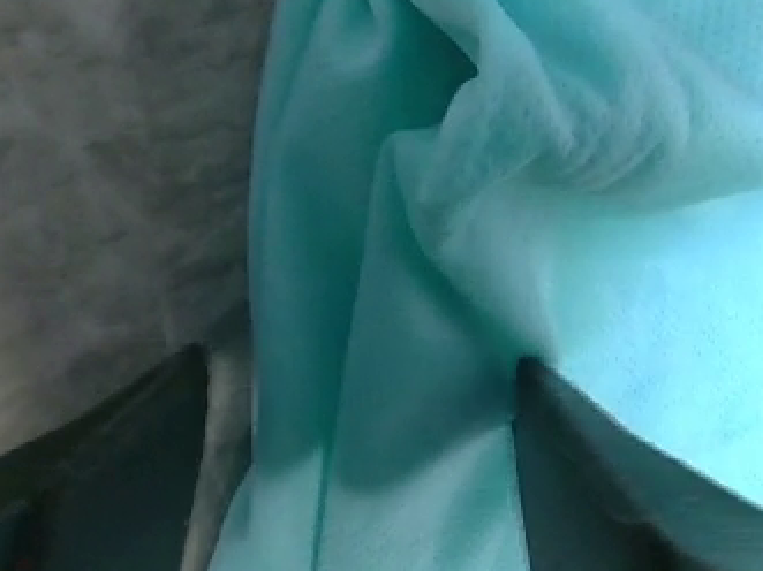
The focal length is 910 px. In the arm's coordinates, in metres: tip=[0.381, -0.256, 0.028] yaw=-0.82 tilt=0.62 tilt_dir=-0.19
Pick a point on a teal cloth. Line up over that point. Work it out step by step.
Teal cloth: at (701, 74)
Spot straight below the gripper: (357, 377)
Gap right in the image ≈ 0.029 m
Gap up in the image ≈ 0.056 m
Image right, in the arm's axes = (cos(yaw), sin(yaw)) = (cos(-0.82), sin(-0.82)) = (0.682, -0.731)
Image up, in the arm's axes = (-sin(yaw), cos(yaw)) = (0.731, 0.682)
Move = gap right × image right + gap up × image up = 0.029 × (0.682, -0.731) + 0.056 × (0.731, 0.682) = (0.061, 0.017) m
New position = tip + move = (0.381, -0.256) + (0.061, 0.017) = (0.442, -0.239) m
Distance to move = √(0.061² + 0.017²) = 0.063 m
Lined up before moving (within 0.02 m)? 0.063 ≥ 0.02, so no
